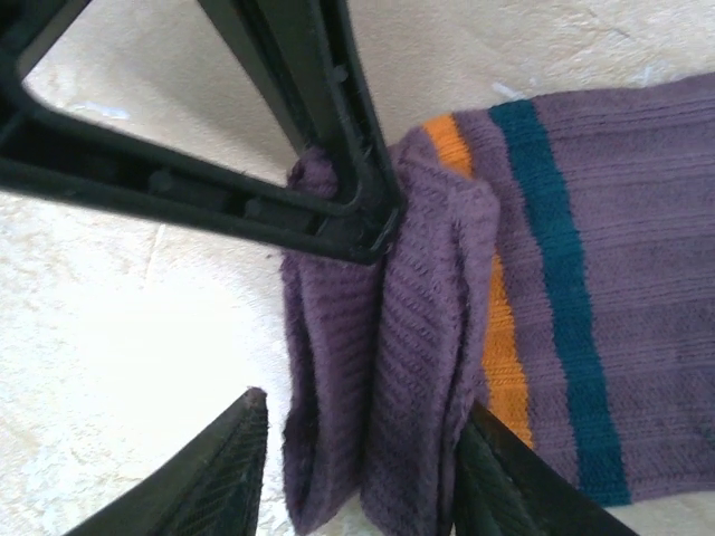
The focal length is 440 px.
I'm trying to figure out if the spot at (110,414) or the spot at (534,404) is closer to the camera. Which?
The spot at (534,404) is closer.
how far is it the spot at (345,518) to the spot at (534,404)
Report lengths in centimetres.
roughly 5.4 centimeters
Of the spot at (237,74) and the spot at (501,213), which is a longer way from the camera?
The spot at (237,74) is deeper.
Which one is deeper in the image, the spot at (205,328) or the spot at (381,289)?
The spot at (205,328) is further away.
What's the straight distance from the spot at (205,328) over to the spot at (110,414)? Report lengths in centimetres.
It comes to 3.5 centimeters.
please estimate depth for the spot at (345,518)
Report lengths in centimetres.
Estimated at 10.9 centimeters.
